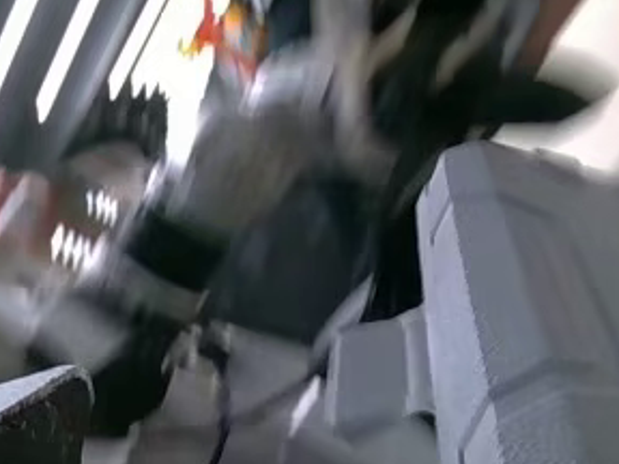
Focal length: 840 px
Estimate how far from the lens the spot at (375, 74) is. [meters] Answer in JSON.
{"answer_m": 0.354}
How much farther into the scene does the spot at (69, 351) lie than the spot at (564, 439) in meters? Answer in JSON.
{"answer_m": 0.298}
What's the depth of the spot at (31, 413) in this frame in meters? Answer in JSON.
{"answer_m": 0.084}
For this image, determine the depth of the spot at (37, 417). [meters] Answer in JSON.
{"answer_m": 0.085}
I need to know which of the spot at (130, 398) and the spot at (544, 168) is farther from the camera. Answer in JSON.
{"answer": "spot at (130, 398)"}
